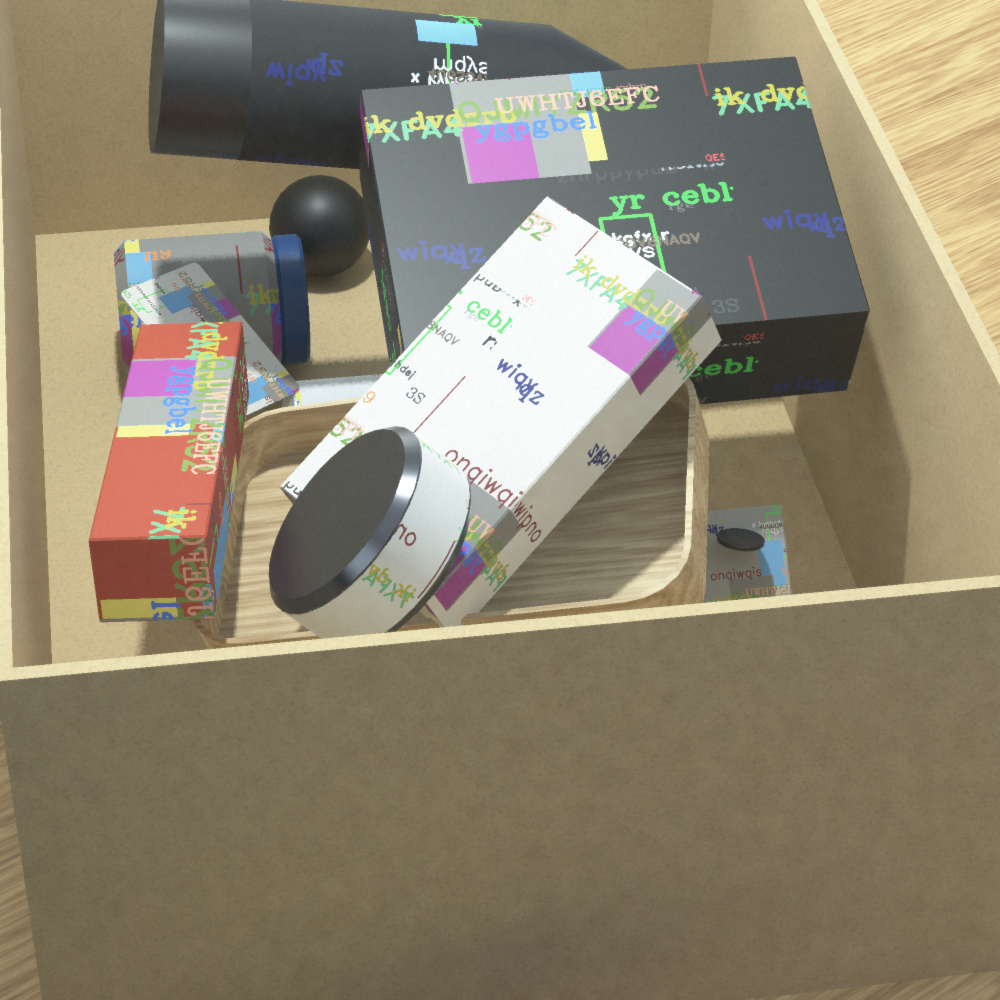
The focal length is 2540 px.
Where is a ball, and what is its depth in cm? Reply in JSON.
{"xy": [323, 223], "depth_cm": 139.1}
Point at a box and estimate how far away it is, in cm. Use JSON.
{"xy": [643, 181], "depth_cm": 112.7}
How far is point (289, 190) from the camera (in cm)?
140.3
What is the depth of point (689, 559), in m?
1.021
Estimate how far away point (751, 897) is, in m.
1.006
